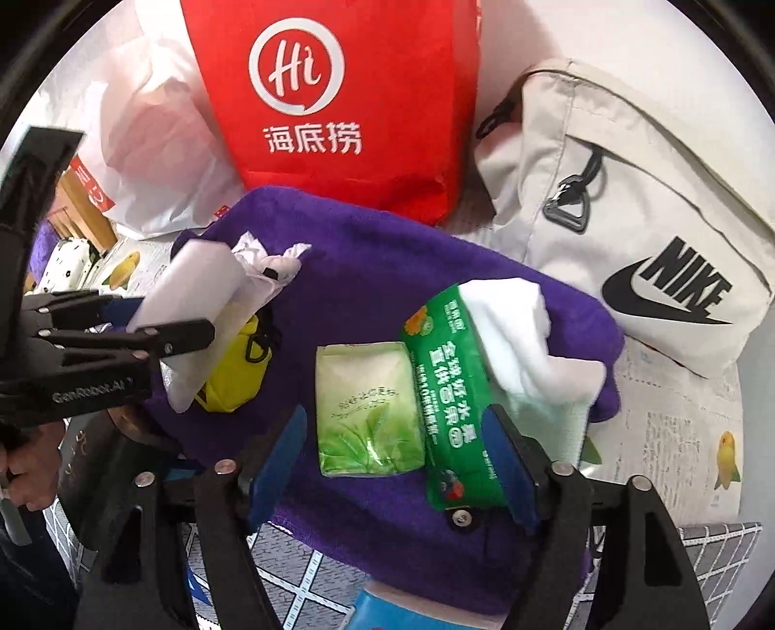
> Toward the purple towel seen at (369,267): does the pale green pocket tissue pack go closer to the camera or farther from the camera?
Farther
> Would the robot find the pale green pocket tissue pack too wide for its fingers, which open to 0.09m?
No
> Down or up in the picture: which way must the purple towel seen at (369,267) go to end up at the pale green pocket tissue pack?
Down
